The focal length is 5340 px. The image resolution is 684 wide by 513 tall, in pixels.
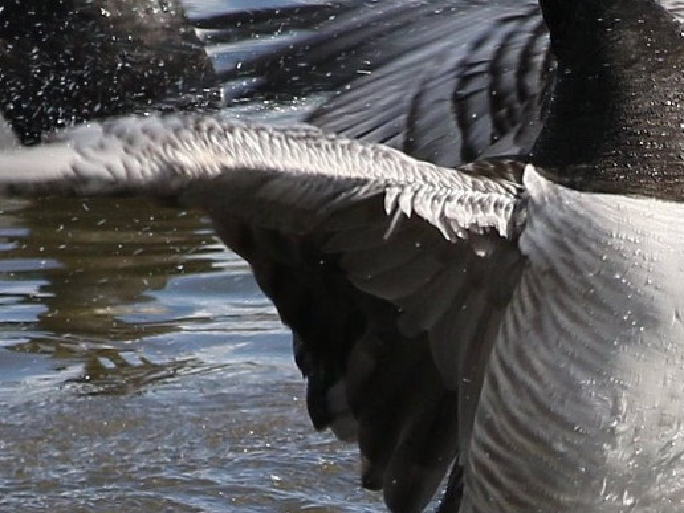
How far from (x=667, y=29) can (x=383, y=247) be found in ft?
3.08

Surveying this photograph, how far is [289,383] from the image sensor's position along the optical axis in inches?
599

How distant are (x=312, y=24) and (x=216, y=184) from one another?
25.9 ft

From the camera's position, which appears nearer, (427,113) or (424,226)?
(424,226)

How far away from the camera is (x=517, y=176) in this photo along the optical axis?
11190 millimetres

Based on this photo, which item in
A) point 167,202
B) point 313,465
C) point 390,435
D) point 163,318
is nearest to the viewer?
point 167,202

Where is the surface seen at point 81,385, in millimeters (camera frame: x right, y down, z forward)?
(-743, 367, 15255)

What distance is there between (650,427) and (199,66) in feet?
27.5

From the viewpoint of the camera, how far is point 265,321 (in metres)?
16.6

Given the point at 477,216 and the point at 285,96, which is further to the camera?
the point at 285,96

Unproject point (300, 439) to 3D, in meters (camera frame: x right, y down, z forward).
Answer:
(-0.11, 0.49, 14.36)

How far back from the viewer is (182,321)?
16639mm

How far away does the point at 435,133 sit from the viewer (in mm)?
15103

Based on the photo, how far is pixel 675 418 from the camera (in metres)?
11.0

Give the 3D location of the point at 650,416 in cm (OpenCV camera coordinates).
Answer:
(63, 33, 1098)

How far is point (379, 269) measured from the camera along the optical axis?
10.9 m

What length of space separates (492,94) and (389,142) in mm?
344

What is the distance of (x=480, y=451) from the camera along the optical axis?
11403mm

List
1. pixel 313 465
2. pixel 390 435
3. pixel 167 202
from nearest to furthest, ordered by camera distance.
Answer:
pixel 167 202, pixel 390 435, pixel 313 465

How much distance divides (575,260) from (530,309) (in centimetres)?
22

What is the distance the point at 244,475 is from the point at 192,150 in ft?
13.8

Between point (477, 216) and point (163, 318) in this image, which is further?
point (163, 318)

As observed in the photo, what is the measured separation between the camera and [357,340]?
11560 mm
